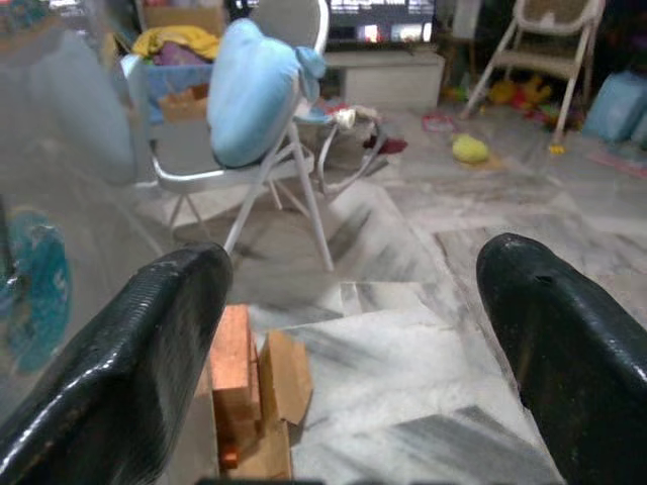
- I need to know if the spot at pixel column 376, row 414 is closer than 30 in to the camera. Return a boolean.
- false
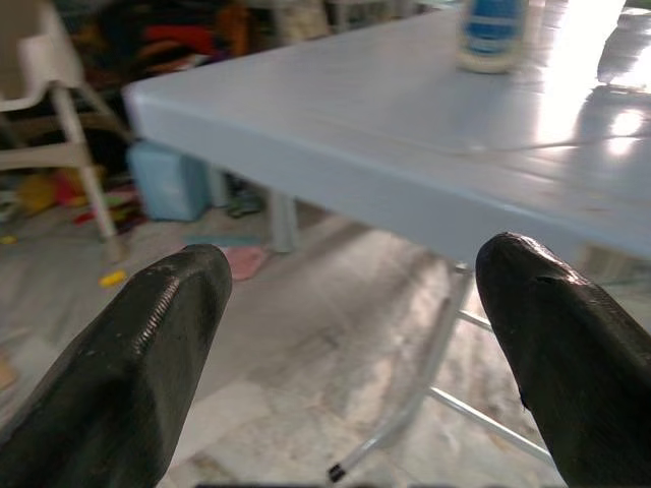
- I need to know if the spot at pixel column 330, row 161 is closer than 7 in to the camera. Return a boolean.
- false
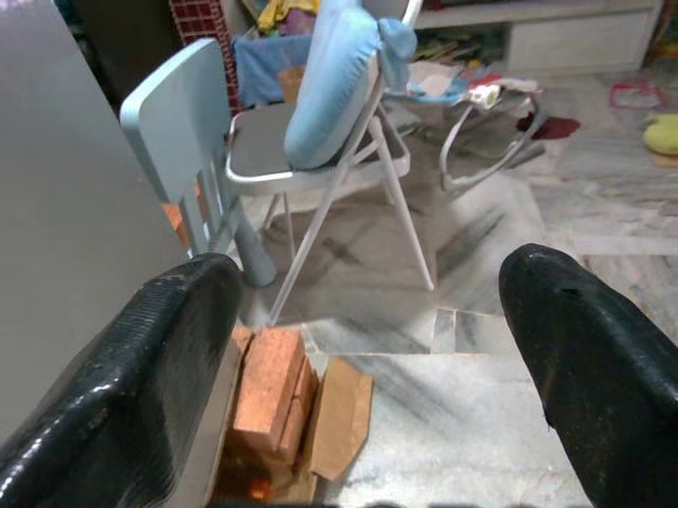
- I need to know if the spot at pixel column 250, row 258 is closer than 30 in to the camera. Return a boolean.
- false
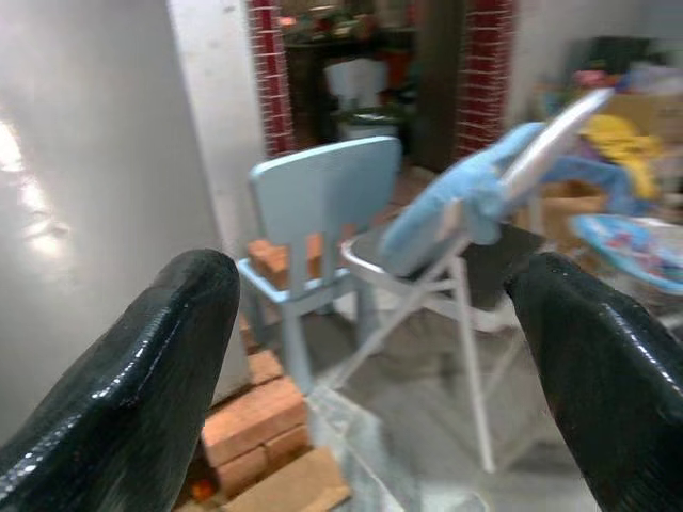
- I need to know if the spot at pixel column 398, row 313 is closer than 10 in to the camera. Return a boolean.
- false
